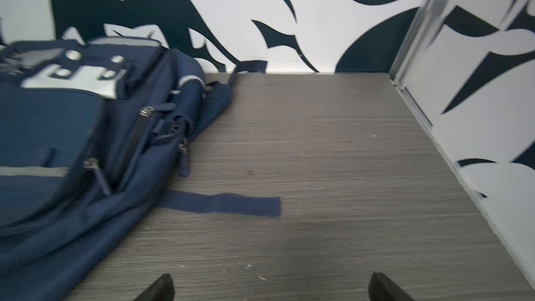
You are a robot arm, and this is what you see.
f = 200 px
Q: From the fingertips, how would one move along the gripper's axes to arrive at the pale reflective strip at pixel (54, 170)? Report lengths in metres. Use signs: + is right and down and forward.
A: -0.204, -0.002, 0.107
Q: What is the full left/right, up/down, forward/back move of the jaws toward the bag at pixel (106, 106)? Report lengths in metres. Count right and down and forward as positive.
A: -0.201, -0.041, 0.189
